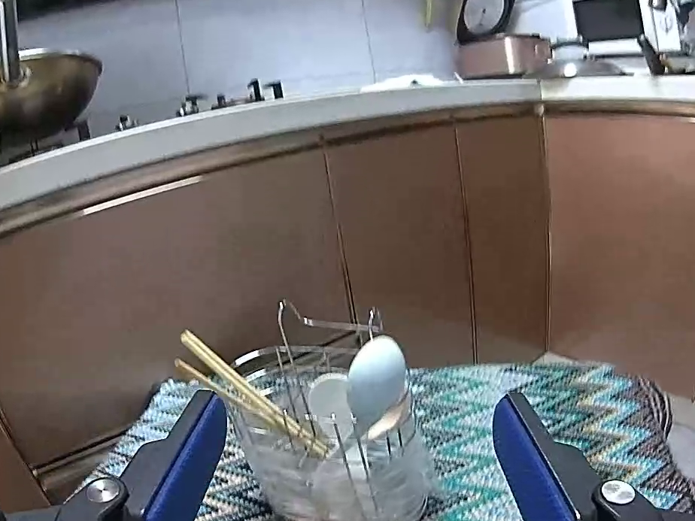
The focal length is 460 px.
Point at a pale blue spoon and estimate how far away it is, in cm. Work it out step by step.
Pixel: (377, 375)
Edge pixels: (348, 402), (403, 355)
Span in pixels = √((403 - 348)² + (402 - 355)²) = 72 px
True span ≈ 4.3 cm
Depth = focal length · true span / span in pixels = 460 · 4.3 / 72 = 27.5 cm
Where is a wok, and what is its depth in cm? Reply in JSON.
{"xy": [19, 89], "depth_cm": 50.7}
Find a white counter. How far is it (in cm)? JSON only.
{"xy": [274, 127], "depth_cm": 60.7}
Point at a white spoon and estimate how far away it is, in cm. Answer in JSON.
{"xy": [331, 394], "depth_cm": 31.3}
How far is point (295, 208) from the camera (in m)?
0.662
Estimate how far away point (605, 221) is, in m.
0.937
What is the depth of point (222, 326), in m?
0.629
